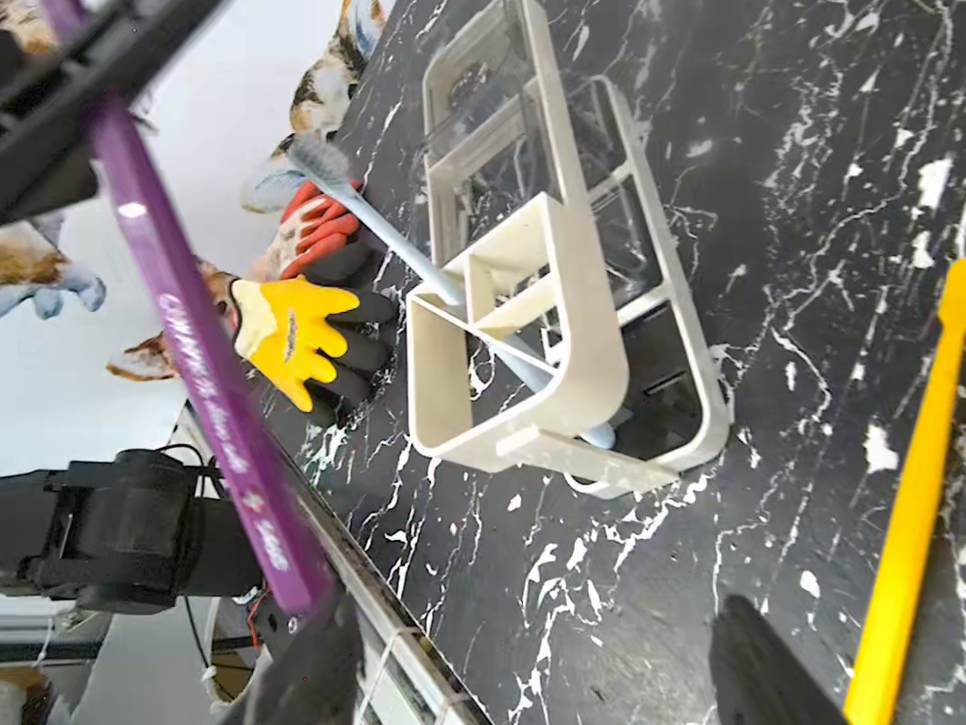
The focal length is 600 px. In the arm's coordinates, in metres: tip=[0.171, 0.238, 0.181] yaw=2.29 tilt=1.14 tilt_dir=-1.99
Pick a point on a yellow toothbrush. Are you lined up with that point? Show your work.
Yellow toothbrush: pixel (873, 691)
Where the gripper would land, going straight down: (860, 635)
Offset right in the image ≈ 0.000 m
Offset up in the image ≈ -0.015 m
Image right, in the arm's axes = (cos(yaw), sin(yaw)) = (cos(2.29), sin(2.29)) = (-0.659, 0.752)
Image up, in the arm's axes = (-sin(yaw), cos(yaw)) = (-0.752, -0.659)
Move = offset right × image right + offset up × image up = 0.000 × (-0.659, 0.752) + (-0.015) × (-0.752, -0.659) = (0.011, 0.010) m
Goal = tip + move = (0.171, 0.238) + (0.011, 0.010) = (0.182, 0.248) m
Distance to move = √(0.011² + 0.010²) = 0.015 m
Lined up (within 0.02 m)? 0.015 < 0.02, so yes
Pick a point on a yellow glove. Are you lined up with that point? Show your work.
Yellow glove: pixel (313, 356)
Where the gripper would land, going straight down: (860, 635)
Offset right in the image ≈ -0.364 m
Offset up in the image ≈ 0.183 m
Image right, in the arm's axes = (cos(yaw), sin(yaw)) = (cos(2.29), sin(2.29)) = (-0.659, 0.752)
Image up, in the arm's axes = (-sin(yaw), cos(yaw)) = (-0.752, -0.659)
Move = offset right × image right + offset up × image up = -0.364 × (-0.659, 0.752) + 0.183 × (-0.752, -0.659) = (0.102, -0.394) m
Goal = tip + move = (0.171, 0.238) + (0.102, -0.394) = (0.273, -0.156) m
Distance to move = √(0.102² + (-0.394)²) = 0.407 m
Lined up (within 0.02 m)? 0.407 ≥ 0.02, so no
